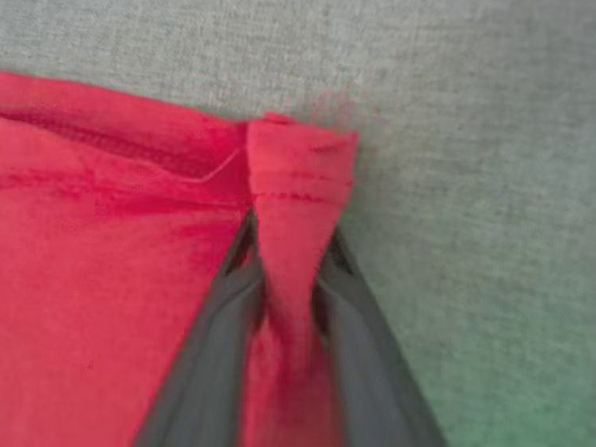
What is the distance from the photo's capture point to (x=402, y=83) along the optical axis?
0.107 m

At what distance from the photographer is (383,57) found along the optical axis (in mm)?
108

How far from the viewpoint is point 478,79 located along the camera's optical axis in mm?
102

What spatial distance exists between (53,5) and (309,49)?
10.1cm

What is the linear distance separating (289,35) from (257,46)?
0.011 m

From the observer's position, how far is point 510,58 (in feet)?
0.326

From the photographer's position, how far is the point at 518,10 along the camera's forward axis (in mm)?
97

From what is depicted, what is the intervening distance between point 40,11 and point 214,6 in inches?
2.86

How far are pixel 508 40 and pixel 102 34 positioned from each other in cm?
13.0

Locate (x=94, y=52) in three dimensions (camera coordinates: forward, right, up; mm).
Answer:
(132, -73, 61)

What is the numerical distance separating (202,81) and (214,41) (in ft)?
0.044

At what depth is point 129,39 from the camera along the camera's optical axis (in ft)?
0.422

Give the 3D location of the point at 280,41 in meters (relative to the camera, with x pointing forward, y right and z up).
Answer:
(0.116, -0.006, 0.056)

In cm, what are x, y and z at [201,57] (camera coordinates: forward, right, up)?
(12.3, -3.2, 5.4)

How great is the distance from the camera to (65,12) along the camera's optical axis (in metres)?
0.134

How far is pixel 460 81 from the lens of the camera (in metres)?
0.103

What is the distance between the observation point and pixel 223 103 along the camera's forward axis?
0.122 metres

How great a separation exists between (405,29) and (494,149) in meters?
0.041
